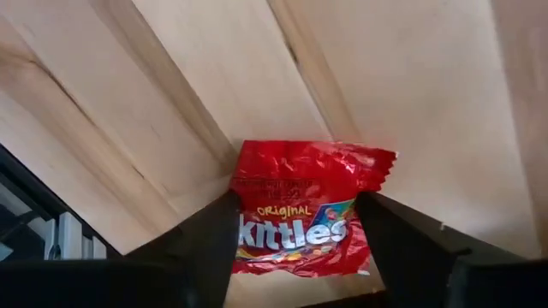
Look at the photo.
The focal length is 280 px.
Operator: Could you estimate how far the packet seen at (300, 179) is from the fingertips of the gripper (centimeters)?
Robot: around 1.8 centimetres
